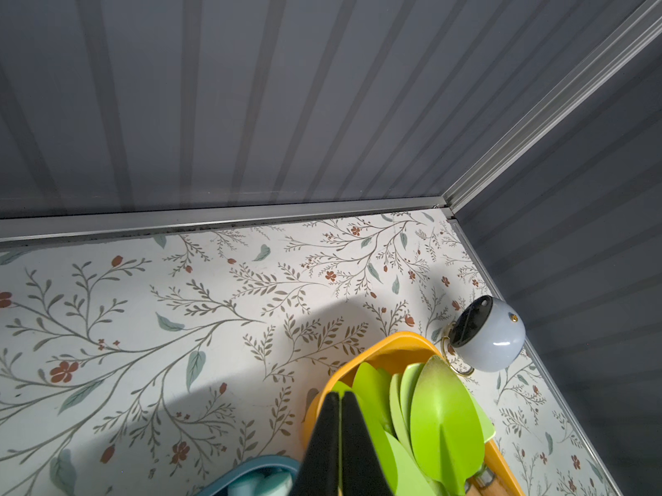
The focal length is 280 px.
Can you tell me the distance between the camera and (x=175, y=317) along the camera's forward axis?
0.269m

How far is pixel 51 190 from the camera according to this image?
0.873 feet

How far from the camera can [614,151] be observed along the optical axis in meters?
0.409

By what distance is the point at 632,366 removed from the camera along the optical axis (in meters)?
0.422

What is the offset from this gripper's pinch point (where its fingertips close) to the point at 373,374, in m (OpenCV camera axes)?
(0.044, 0.079, 0.208)

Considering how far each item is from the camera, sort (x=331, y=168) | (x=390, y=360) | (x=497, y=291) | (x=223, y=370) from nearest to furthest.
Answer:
(x=223, y=370) < (x=390, y=360) < (x=331, y=168) < (x=497, y=291)

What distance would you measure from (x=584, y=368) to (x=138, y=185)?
71.4 cm

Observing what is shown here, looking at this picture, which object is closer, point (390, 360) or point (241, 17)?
point (241, 17)

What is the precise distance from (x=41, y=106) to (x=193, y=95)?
0.337 feet

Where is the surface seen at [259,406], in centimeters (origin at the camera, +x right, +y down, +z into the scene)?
(-6.6, 13.9, 26.2)

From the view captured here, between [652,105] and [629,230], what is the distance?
164 millimetres

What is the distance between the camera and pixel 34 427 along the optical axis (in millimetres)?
200

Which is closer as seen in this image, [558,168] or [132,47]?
[132,47]

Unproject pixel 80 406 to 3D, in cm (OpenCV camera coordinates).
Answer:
(-18.8, 11.2, 21.5)

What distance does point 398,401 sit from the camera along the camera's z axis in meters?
0.278

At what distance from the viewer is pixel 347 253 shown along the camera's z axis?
0.400 meters

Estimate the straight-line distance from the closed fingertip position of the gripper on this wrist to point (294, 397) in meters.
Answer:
0.208

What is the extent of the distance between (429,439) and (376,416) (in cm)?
5.6

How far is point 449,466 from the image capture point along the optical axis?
255mm

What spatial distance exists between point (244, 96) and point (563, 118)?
0.513m

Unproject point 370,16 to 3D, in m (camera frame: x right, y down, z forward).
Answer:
(0.034, -0.189, 0.241)

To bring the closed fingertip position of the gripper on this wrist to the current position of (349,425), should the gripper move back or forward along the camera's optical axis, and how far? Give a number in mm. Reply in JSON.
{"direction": "back", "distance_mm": 19}

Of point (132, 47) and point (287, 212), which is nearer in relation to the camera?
point (132, 47)

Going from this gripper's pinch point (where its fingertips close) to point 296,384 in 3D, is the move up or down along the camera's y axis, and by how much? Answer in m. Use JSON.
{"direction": "down", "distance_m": 0.080}

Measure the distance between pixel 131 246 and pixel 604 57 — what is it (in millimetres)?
658

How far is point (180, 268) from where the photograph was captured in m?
0.293

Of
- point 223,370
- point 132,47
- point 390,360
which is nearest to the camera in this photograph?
point 132,47
